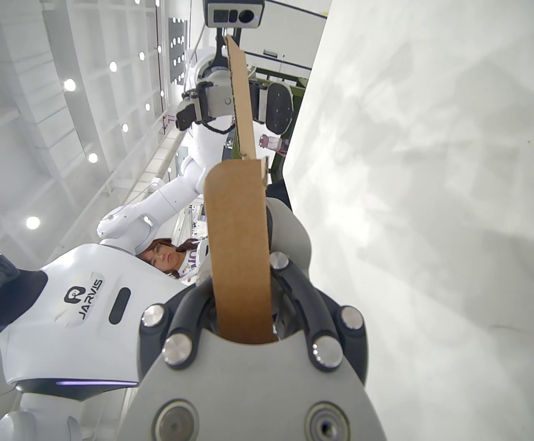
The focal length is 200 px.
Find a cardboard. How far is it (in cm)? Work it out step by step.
Location: (234, 186)
Edge pixels: (204, 192), (265, 189)
Size in the image = √((265 - 204)² + (192 - 189)²) = 61 px
Real size ≈ 2.2 cm
Distance = focal length · real size / size in the image = 200 · 2.2 / 61 = 7.2 cm
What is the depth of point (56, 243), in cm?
384.5
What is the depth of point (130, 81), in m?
5.058
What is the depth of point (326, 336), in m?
0.061
